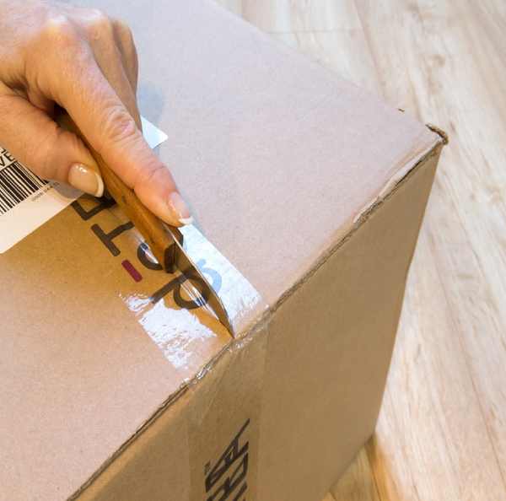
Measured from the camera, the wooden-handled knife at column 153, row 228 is 43cm away.
